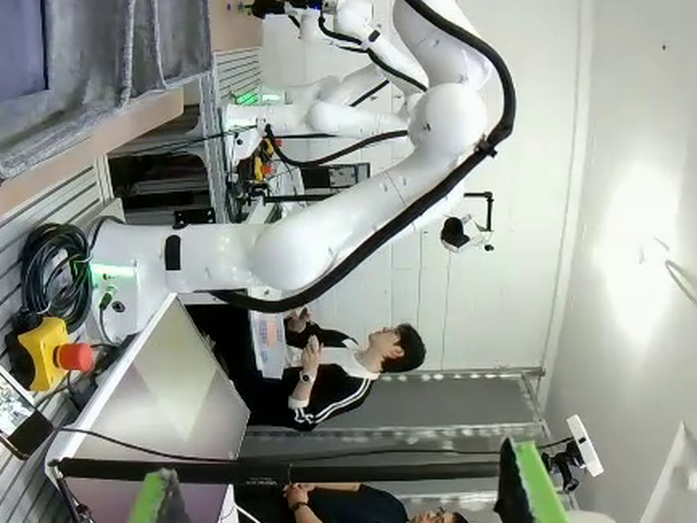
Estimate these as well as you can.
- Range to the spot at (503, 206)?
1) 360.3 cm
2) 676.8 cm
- 1
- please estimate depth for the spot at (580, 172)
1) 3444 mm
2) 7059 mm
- 1
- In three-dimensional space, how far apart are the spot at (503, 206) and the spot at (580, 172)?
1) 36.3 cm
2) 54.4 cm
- 2
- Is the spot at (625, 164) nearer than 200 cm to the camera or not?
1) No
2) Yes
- 1
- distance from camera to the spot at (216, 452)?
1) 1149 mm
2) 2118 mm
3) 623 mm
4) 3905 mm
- 1
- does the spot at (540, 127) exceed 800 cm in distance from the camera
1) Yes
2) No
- 2
